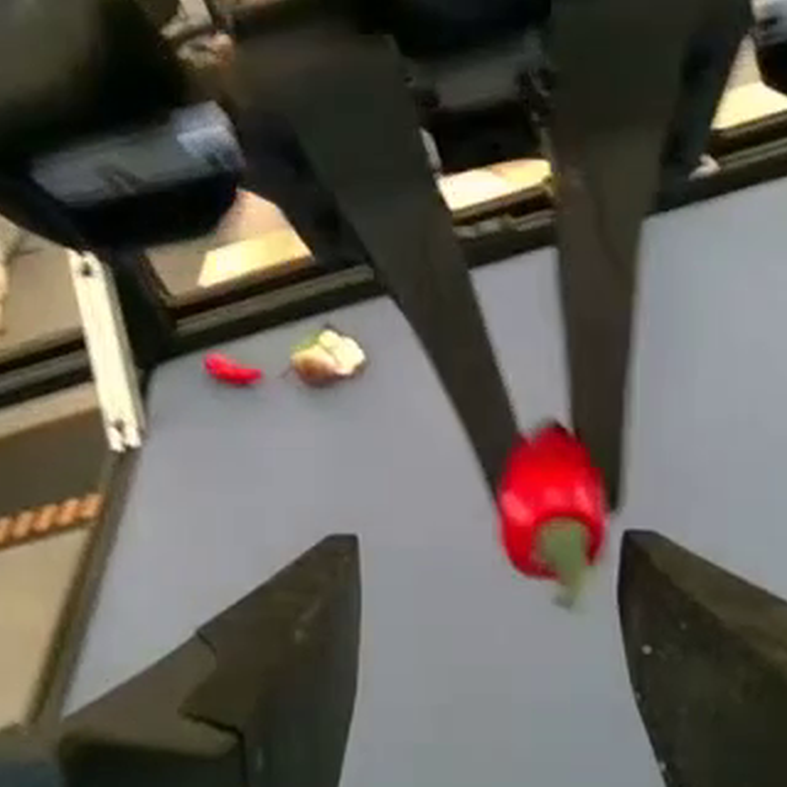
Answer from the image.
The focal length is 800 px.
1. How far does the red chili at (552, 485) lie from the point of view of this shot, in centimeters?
That's 11 centimeters.
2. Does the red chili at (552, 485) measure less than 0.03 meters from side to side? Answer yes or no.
yes
